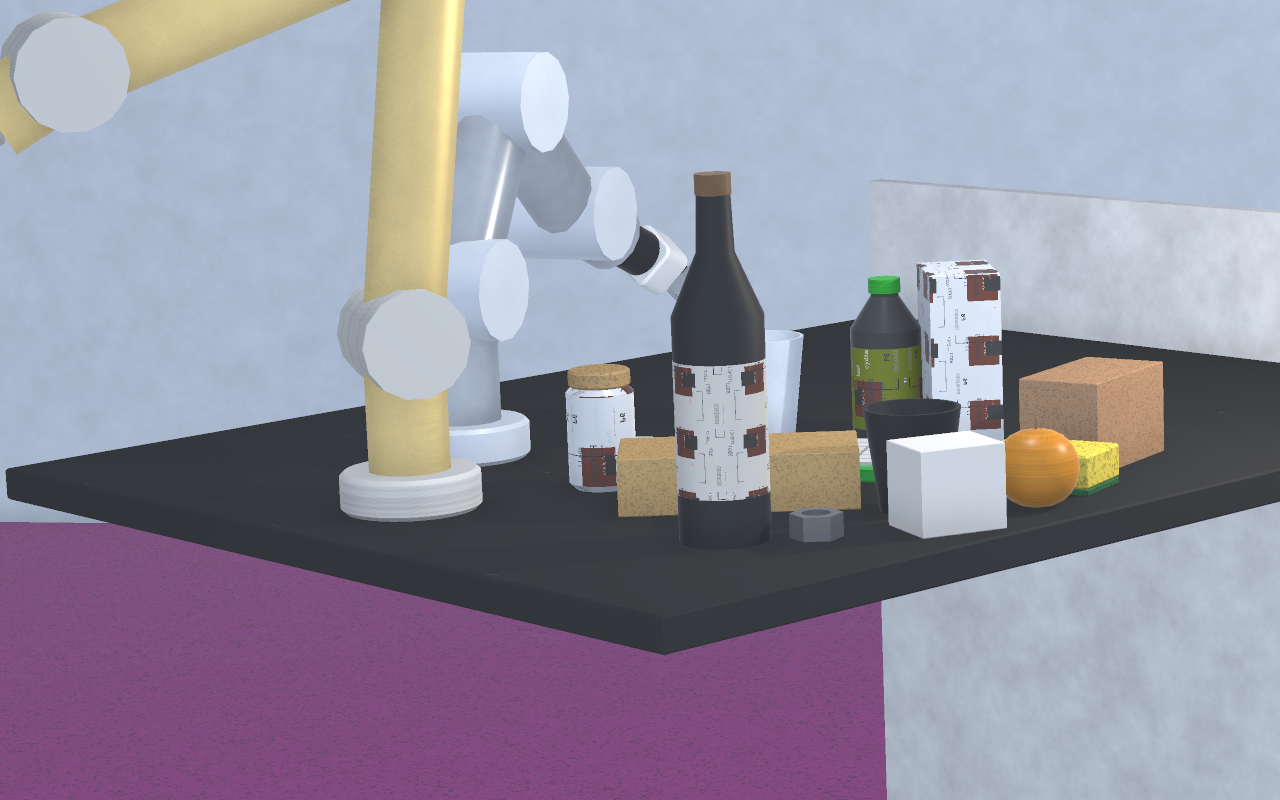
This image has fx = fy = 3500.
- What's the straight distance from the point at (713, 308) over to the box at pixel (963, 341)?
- 0.45 metres.
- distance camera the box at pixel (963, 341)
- 3.19 metres.
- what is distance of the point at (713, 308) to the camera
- 2.80 metres.
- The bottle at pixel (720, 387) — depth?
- 2.81 metres.
